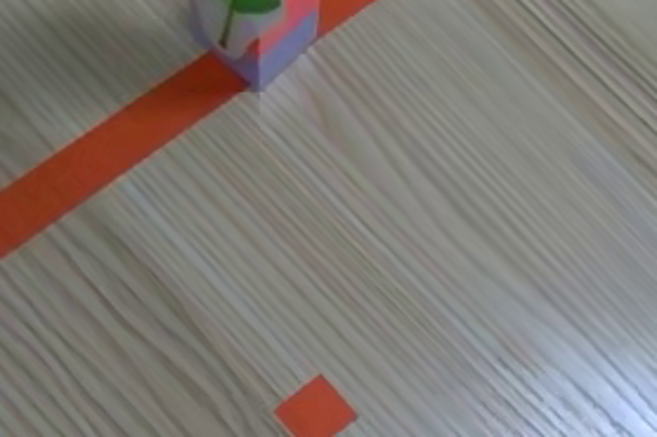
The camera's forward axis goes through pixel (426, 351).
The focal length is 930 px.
Estimate the offset from the camera to the small orange-red square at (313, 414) in mm, expressed along x right, y down, z forward. Answer: (-37, 20, 302)
